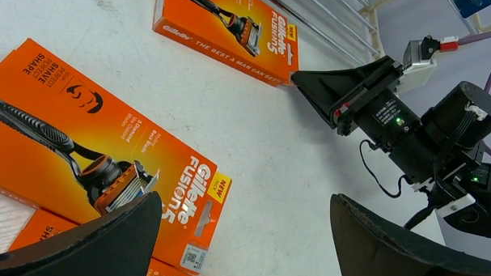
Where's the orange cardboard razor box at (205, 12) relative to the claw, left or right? left
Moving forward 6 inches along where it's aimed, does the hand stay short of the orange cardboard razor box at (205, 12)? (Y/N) Y
